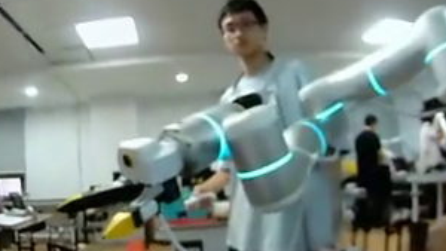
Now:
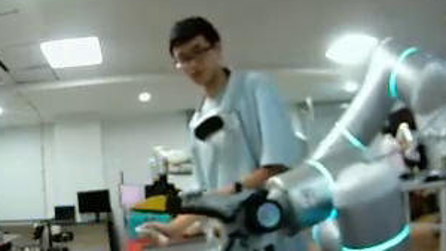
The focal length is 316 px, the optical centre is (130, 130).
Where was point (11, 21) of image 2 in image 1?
[43, 3]
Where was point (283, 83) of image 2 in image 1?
[322, 66]
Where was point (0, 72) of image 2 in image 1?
[35, 53]
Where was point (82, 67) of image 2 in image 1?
[118, 47]
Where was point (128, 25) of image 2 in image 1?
[163, 5]
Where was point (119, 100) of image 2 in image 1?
[156, 80]
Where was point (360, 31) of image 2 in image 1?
[396, 15]
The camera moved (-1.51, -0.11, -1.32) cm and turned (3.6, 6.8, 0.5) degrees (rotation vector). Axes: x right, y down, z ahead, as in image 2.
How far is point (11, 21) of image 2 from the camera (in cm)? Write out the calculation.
Same point in image 1: (43, 3)
Lens distortion: too large to triangulate
Estimated depth ≈ 256.2 cm
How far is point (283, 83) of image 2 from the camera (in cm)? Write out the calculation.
Same point in image 1: (322, 66)
Lens distortion: too large to triangulate
Estimated depth ≈ 421.1 cm
